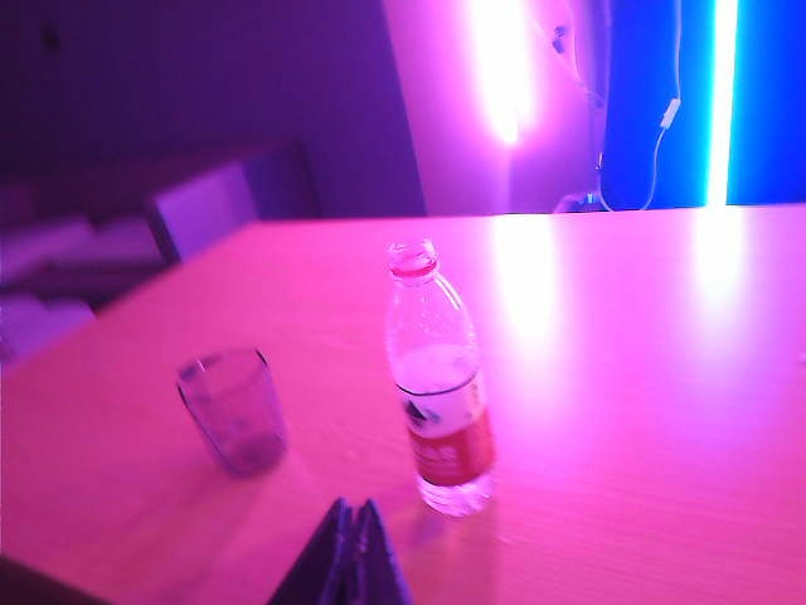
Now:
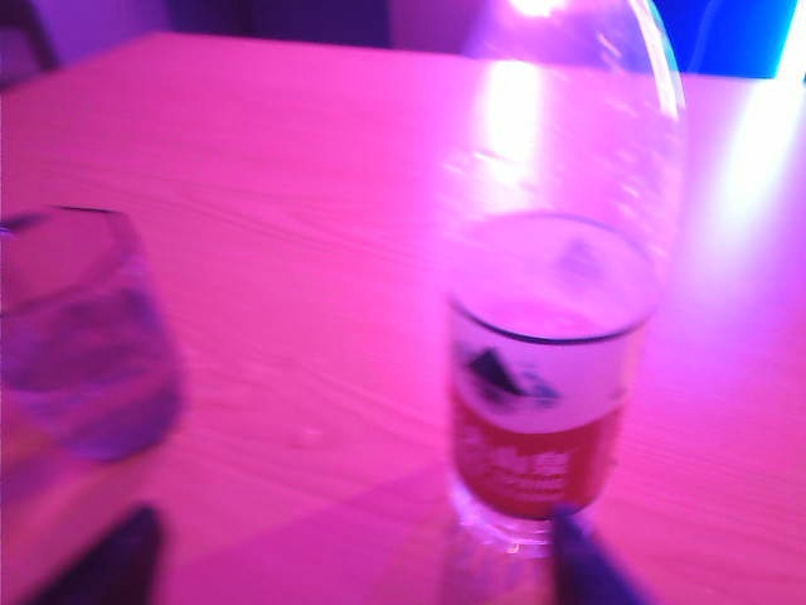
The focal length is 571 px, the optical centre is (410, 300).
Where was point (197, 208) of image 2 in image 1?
[287, 340]
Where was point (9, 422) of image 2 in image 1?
[196, 465]
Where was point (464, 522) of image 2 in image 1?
[428, 498]
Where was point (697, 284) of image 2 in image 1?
[588, 369]
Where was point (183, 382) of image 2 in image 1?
[285, 439]
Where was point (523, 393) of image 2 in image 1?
[425, 418]
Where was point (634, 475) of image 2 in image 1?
[522, 474]
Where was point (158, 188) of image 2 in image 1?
[263, 328]
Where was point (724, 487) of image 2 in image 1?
[570, 478]
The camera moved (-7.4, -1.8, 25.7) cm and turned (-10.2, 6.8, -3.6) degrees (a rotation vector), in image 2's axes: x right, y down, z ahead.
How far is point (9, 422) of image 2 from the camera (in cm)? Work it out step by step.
In image 1: (196, 465)
Lens distortion: small
With the camera's turn undone = (196, 465) rotated by (10.2, -6.8, 3.6) degrees = (116, 349)
Shift in x = 116 − 9 = 107 px
Pixels from centre = 116 − 410 = -294 px
Depth = (focal length × move right − pixels from centre × move ahead) / shift = (571 × (-7.4) − (-294) × 25.7) / 107 = (-4225.4 − (-7555.8)) / 107 = 3330.4 / 107 = 31.1 cm
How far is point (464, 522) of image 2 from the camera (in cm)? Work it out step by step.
In image 1: (428, 498)
Lens distortion: small
With the camera's turn undone = (428, 498) rotated by (10.2, -6.8, 3.6) degrees = (352, 389)
Shift in y = 389 − 522 = -133 px
Pixels from centre = 389 − 300 = 89 px
Depth = (focal length × move down − pixels from centre × move ahead) / shift = (571 × (-1.8) − 89 × 25.7) / (-133) = (-1027.8 − 2287.3) / (-133) = -3315.1 / (-133) = 24.9 cm
